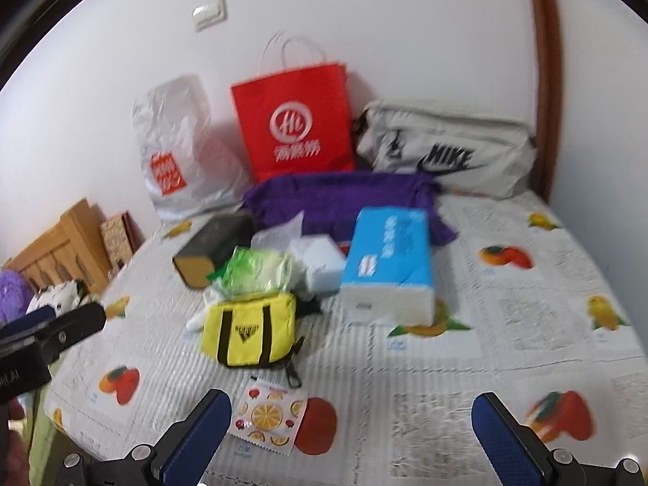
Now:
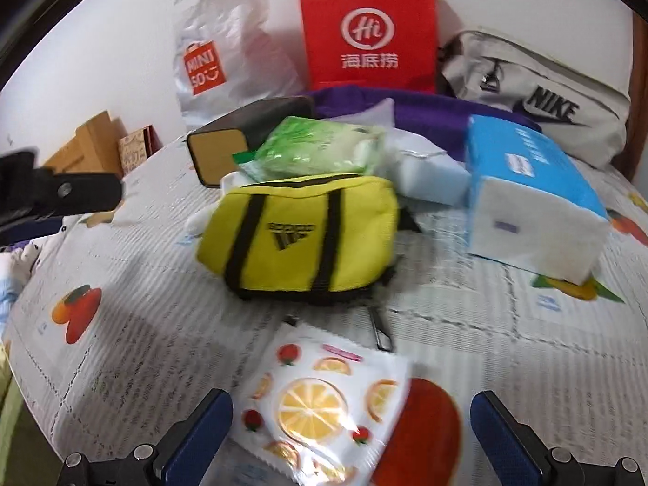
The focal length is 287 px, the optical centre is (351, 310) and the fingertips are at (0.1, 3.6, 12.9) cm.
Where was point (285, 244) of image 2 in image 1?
[245, 338]
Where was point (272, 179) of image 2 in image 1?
[233, 297]
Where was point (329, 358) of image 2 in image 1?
[272, 393]
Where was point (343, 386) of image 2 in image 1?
[280, 404]
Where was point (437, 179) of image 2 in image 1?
[327, 279]
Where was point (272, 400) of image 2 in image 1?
[249, 414]
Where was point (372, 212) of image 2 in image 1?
[283, 318]
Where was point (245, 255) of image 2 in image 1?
[227, 346]
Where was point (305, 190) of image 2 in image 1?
[251, 305]
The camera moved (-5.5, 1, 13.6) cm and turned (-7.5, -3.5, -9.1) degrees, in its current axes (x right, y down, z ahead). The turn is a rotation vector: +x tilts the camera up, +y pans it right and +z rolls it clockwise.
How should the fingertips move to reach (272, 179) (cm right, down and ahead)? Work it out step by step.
In image 1: (233, 297)
Lens distortion: too large to triangulate
Depth ≈ 16.6 cm
Right of the camera ≈ -5.0 cm
Down from the camera ≈ -8.5 cm
From the fingertips = (right, down, depth) - fingertips = (-5.0, -8.5, 16.6) - (0.1, 3.6, 12.9) = (-5.1, -12.1, 3.7) cm
Is that point where the fingertips would close? no
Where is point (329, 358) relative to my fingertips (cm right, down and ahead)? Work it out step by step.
In image 1: (272, 393)
Lens distortion: too large to triangulate
Depth ≈ 12.5 cm
Right of the camera = (x - centre x) · depth / focal length = (329 - 351) · 12.5 / 287 = -1.0 cm
Down from the camera = (y - centre y) · depth / focal length = (358 - 310) · 12.5 / 287 = 2.1 cm
From the fingertips = (right, down, depth) - fingertips = (-1.0, 2.1, 12.5) - (0.1, 3.6, 12.9) = (-1.1, -1.5, -0.4) cm
Is that point where the fingertips would close? maybe
